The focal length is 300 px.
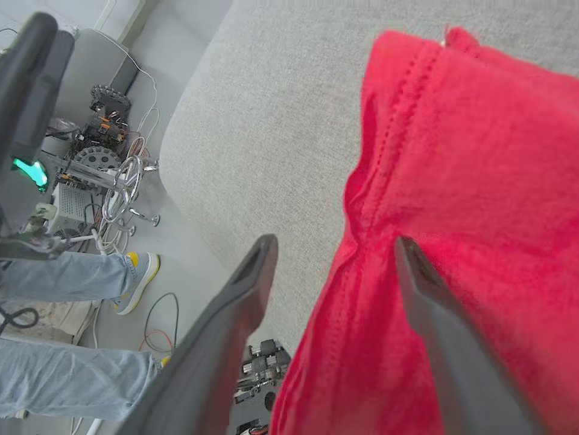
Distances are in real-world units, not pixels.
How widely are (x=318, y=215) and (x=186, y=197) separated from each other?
185mm

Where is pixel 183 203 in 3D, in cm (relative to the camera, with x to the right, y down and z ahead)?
(-11.1, -1.5, 32.8)

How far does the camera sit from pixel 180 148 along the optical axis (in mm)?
353

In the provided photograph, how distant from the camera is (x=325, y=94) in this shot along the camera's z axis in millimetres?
205

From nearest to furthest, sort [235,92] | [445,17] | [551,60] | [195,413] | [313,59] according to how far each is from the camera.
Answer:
[195,413], [551,60], [445,17], [313,59], [235,92]

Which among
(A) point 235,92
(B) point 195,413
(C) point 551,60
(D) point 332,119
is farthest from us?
(A) point 235,92

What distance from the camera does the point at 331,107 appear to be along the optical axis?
198mm

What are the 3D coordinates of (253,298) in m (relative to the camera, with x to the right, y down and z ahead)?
(-0.010, 0.023, 0.085)

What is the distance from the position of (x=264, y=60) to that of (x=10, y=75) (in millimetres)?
183

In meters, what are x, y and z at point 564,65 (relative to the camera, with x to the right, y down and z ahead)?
(0.114, -0.064, 0.106)

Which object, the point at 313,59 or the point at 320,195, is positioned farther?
the point at 313,59

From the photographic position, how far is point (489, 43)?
0.429ft

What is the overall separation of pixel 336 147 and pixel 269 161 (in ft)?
0.219

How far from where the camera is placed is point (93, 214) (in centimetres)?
164.9

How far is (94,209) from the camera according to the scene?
5.391ft

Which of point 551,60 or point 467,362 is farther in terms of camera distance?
point 551,60

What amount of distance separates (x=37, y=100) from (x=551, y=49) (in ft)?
0.813

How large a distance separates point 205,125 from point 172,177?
0.073 m

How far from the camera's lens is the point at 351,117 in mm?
183

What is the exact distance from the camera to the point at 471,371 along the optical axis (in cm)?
5.9

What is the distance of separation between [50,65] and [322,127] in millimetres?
152

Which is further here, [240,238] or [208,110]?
[208,110]

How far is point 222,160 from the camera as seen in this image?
0.938 ft
